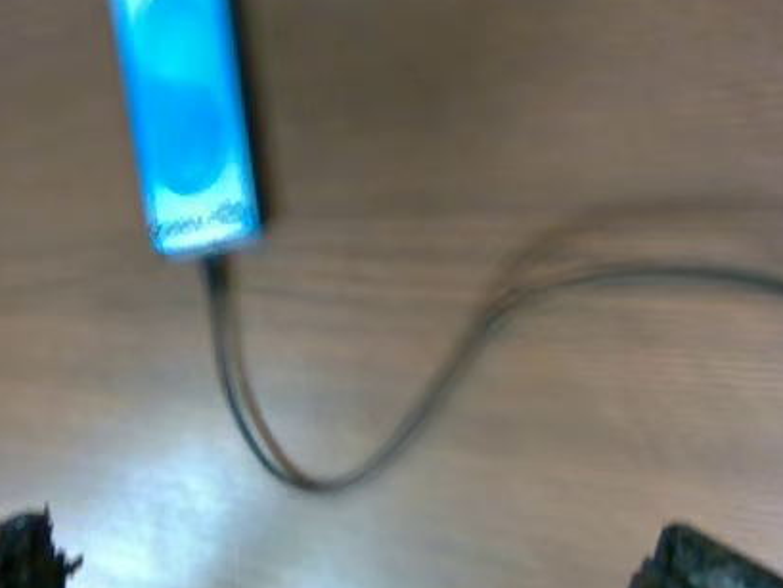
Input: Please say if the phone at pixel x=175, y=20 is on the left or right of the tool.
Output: Left.
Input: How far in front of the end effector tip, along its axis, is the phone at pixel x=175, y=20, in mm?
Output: 268 mm.
